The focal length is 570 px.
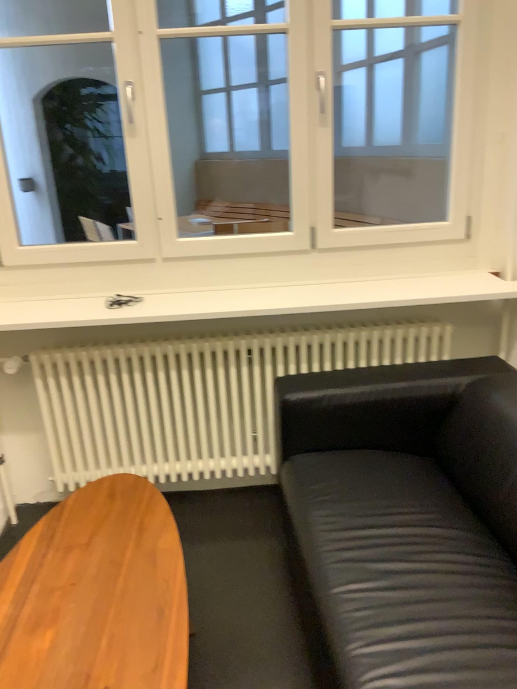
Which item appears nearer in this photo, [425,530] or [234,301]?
[425,530]

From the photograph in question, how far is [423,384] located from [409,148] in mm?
1969

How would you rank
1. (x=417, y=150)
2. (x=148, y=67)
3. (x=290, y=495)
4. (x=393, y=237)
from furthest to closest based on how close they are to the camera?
(x=417, y=150) > (x=393, y=237) > (x=148, y=67) > (x=290, y=495)

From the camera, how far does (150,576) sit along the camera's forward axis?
1.48m

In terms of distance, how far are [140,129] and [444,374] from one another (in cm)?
142

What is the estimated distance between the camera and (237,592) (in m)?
1.96

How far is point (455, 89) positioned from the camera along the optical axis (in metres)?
2.31

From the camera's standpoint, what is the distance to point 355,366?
221cm

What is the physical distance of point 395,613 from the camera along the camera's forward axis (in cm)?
130

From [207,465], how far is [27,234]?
1.17 m

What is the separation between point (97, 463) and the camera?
7.59 feet

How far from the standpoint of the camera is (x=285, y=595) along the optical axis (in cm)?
194

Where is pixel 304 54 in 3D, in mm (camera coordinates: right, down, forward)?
(167, -1011, 2051)

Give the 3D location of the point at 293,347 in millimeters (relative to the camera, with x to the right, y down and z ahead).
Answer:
(139, 40, 2213)

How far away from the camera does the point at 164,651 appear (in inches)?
49.7

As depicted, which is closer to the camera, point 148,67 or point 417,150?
point 148,67

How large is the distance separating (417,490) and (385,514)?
17 cm

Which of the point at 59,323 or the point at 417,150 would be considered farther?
the point at 417,150

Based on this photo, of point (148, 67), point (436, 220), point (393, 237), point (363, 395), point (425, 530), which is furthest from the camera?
point (436, 220)

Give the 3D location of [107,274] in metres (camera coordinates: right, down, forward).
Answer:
(-0.60, -0.25, 2.30)

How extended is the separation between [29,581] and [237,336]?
1.08m

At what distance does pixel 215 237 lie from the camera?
2293mm

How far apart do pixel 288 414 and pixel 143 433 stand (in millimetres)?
666
